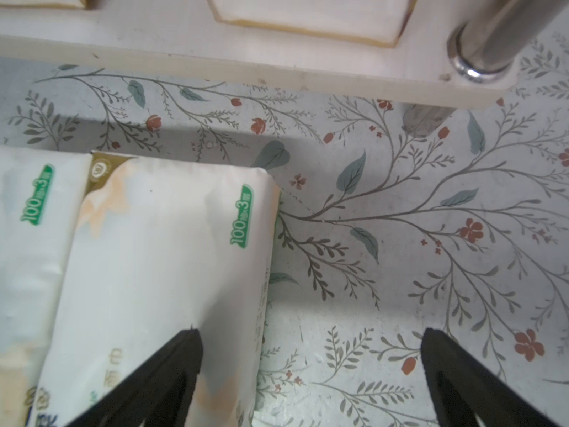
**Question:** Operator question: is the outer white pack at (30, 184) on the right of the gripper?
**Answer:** no

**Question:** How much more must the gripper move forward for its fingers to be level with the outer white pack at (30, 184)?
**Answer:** 4.5 cm in the pointing direction.

